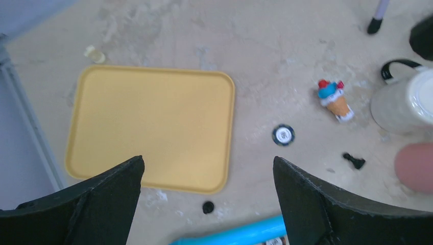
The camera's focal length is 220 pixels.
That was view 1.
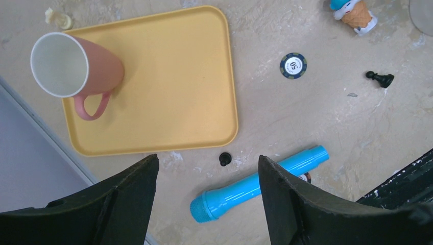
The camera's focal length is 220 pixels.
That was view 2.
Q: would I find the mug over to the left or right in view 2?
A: Left.
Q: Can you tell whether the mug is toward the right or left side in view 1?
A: Right.
